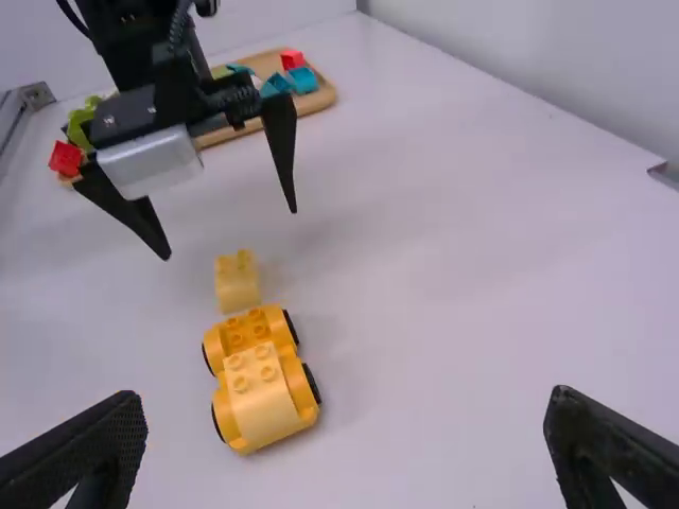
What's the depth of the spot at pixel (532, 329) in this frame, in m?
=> 0.274 metres
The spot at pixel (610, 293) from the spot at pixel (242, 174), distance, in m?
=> 0.374 metres
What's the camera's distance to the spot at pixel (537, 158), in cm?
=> 40.7 centimetres
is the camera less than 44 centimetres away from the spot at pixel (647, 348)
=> yes
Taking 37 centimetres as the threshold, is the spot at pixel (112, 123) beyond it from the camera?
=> no
